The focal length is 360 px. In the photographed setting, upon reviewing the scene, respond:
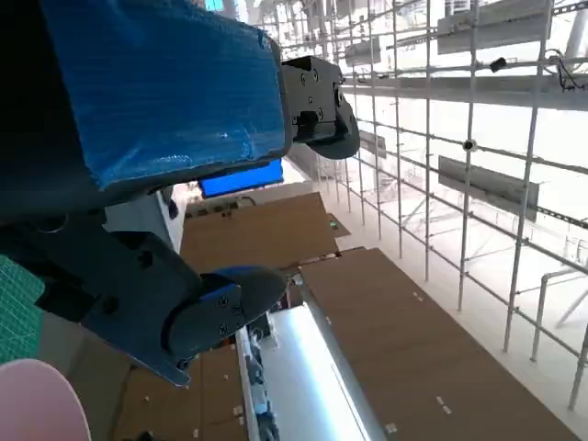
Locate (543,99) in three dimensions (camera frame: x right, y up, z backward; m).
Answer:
(1.446, 0.710, -2.057)

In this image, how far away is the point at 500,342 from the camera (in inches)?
103.59

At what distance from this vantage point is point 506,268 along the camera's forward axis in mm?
2758

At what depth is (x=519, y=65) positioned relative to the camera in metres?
2.17

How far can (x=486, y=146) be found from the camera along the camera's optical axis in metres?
2.64

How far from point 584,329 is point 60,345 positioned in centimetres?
317.7

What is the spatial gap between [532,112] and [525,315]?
140.5cm

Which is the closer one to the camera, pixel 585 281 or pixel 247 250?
pixel 585 281

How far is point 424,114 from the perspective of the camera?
326.7 centimetres

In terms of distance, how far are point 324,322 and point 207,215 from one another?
2461mm

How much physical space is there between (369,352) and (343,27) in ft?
11.54

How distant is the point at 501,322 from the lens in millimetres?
2754

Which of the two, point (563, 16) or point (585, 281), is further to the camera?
point (585, 281)

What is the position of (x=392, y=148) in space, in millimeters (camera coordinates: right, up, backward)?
(1087, 808, -3913)

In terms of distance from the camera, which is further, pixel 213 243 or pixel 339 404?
pixel 213 243

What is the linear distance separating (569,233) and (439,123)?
1320 millimetres

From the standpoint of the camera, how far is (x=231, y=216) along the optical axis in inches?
179.55

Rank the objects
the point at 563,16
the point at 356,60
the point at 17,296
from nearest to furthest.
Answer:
the point at 17,296 < the point at 563,16 < the point at 356,60

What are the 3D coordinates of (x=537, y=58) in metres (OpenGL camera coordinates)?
(1.425, 0.959, -2.081)

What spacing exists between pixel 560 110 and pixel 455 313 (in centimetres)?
170.8

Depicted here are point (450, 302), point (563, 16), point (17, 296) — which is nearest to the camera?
point (17, 296)

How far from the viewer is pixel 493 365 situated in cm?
217.5

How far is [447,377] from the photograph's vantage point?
2141 mm
